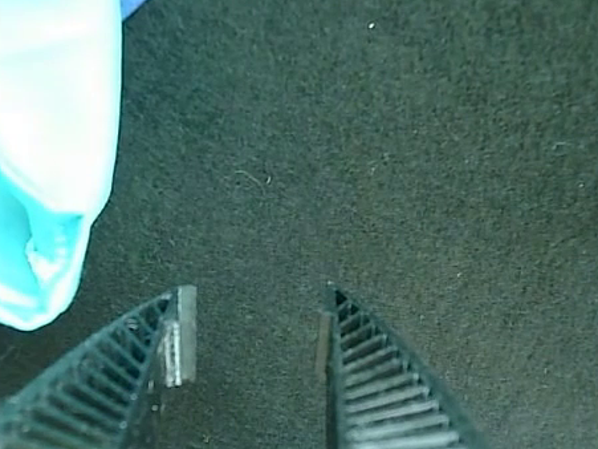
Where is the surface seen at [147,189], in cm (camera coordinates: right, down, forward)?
(-5.2, -1.2, 20.1)

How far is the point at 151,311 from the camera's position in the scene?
121mm

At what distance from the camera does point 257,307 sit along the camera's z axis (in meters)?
0.21

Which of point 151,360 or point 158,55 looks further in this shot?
point 158,55

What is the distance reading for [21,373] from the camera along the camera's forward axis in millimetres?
211

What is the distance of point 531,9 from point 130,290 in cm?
16.1

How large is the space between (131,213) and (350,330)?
112mm

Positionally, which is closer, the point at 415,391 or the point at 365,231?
the point at 415,391

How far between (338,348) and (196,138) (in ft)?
0.36

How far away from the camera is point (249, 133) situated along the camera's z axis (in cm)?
19.8

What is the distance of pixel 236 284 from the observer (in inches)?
8.24

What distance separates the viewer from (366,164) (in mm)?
201

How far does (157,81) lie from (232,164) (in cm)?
3.7

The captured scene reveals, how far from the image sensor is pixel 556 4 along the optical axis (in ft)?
0.63

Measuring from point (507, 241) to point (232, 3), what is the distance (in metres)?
0.12

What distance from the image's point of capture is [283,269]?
20.8 cm

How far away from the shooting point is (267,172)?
200 millimetres

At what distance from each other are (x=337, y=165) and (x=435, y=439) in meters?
0.12

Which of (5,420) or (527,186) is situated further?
(527,186)

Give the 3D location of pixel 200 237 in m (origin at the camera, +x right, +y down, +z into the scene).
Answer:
(-0.034, 0.004, 0.205)

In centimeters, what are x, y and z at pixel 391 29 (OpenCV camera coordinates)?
(2.9, -6.2, 19.3)
